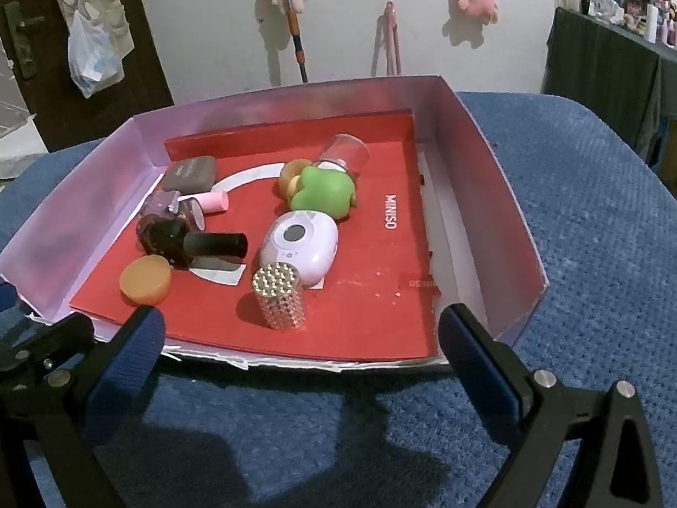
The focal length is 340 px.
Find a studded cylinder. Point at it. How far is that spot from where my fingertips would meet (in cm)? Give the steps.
Where the fingertips would meet: pixel (302, 304), depth ~ 12.9 cm
Studded cylinder: pixel (279, 296), depth ~ 16.2 cm
Ahead = object depth - fingertip depth = 16.2 - 12.9 = 3.3 cm
Right of the fingertips ~ -1.1 cm
Down from the fingertips ~ 0.5 cm
Distance = sqrt(ahead**2 + right**2 + down**2) = sqrt(3.3**2 + (-1.1)**2 + 0.5**2) = 3.5 cm
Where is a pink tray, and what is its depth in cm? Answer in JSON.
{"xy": [514, 226], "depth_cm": 12.5}
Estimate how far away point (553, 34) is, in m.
1.025
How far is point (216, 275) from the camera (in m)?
0.222
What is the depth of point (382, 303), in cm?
17.8
